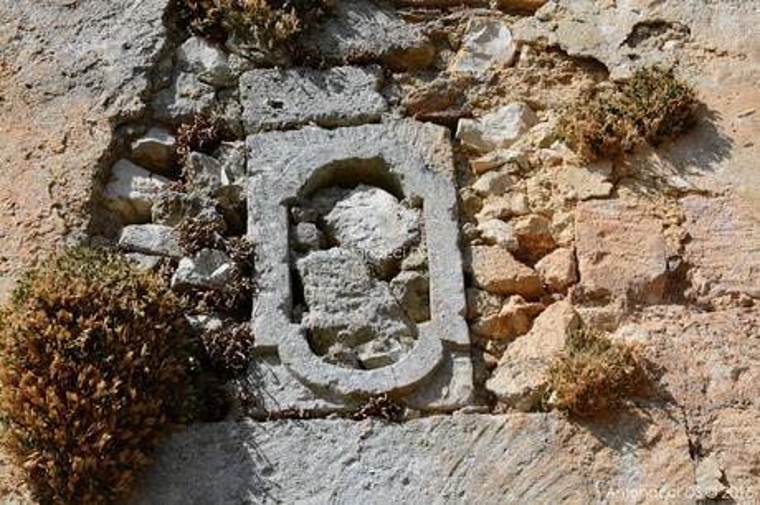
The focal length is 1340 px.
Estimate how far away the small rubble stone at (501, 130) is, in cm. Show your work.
Opposite edges: (457, 140), (536, 115)
Physical span ≈ 36.0 cm
Span in the image = √((536 − 457)² + (140 − 115)²) = 83 px
Depth = focal length × physical span / span in the image = 1340 × 36.0 / 83 = 581.2 cm
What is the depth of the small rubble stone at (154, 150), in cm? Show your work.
Opposite edges: (130, 147), (177, 147)
Physical span ≈ 20.5 cm
Span in the image = 177 − 130 = 47 px
Depth = focal length × physical span / span in the image = 1340 × 20.5 / 47 = 584.5 cm
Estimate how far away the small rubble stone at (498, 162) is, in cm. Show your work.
Opposite edges: (469, 163), (527, 157)
Physical span ≈ 24.8 cm
Span in the image = √((527 − 469)² + (163 − 157)²) = 58 px
Depth = focal length × physical span / span in the image = 1340 × 24.8 / 58 = 573.0 cm
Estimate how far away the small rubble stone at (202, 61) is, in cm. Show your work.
Opposite edges: (180, 45), (234, 81)
Physical span ≈ 29.9 cm
Span in the image = √((234 − 180)² + (81 − 45)²) = 65 px
Depth = focal length × physical span / span in the image = 1340 × 29.9 / 65 = 616.4 cm
